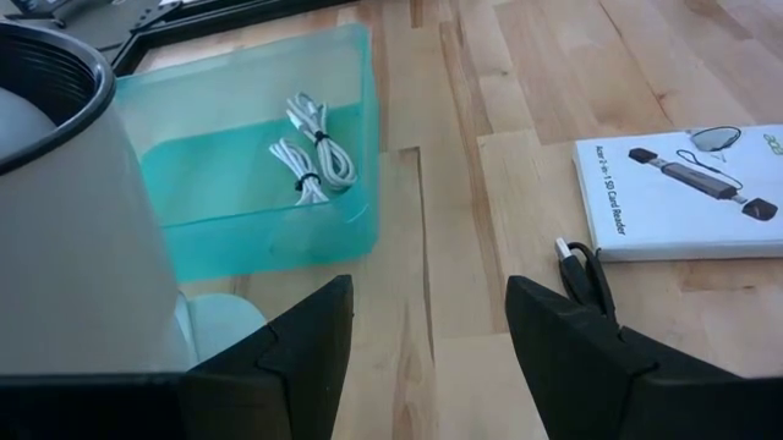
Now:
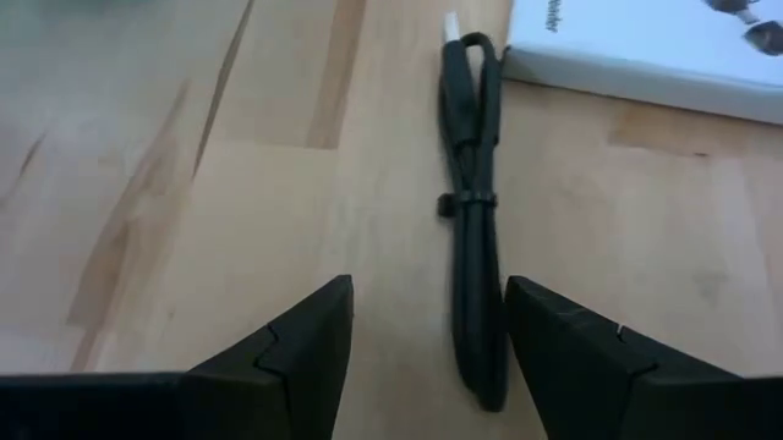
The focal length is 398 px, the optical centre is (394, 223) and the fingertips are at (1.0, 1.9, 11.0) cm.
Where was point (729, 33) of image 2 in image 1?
[732, 211]
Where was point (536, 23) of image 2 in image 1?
[611, 231]
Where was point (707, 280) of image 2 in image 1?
out of view
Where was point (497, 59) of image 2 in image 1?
[594, 256]
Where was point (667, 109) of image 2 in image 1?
[712, 261]
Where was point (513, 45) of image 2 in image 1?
[601, 247]
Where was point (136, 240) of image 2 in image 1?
[415, 415]
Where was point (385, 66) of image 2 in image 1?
[524, 272]
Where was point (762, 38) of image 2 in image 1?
[754, 211]
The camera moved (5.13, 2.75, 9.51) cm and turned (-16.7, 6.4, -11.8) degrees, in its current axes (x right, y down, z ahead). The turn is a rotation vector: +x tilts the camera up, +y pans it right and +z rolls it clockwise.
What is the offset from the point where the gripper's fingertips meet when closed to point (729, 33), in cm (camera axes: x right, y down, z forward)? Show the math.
Match in image 1: (732, 211)
Lens distortion: small
Corrected for the turn = (732, 211) rotated by (16.7, -6.4, 11.8) degrees = (676, 160)
Disparity in y = 160 - 33 = 127 px
Pixels from centre = 160 - 223 = -63 px
Depth = (focal length × move down - pixels from centre × move ahead) / disparity = (398 × 2.75 - (-63) × 9.51) / 127 = (1094.5 - (-599.13)) / 127 = 1693.63 / 127 = 13.3 cm
Right of the camera ≈ 11.4 cm
Down from the camera ≈ -6.5 cm
From the fingertips = (right, down, depth) - fingertips = (11.4, -6.5, 13.3) - (1.0, 1.9, 11.0) = (10.4, -8.4, 2.3) cm
Is that point where the fingertips would close? no
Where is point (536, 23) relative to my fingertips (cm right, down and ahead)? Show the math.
Match in image 1: (611, 231)
Lens distortion: small
Corrected for the turn = (611, 231) rotated by (16.7, -6.4, 11.8) degrees = (566, 155)
Disparity in y = 155 - 23 = 132 px
Pixels from centre = 155 - 223 = -68 px
Depth = (focal length × move down - pixels from centre × move ahead) / disparity = (398 × 2.75 - (-68) × 9.51) / 132 = (1094.5 - (-646.68)) / 132 = 1741.18 / 132 = 13.2 cm
Right of the camera = (x - centre x) × depth / focal length = (536 - 394) × 13.2 / 398 = 4.7 cm
Down from the camera = (y - centre y) × depth / focal length = (23 - 223) × 13.2 / 398 = -6.6 cm
From the fingertips = (right, down, depth) - fingertips = (4.7, -6.6, 13.2) - (1.0, 1.9, 11.0) = (3.7, -8.5, 2.2) cm
Is that point where the fingertips would close? no
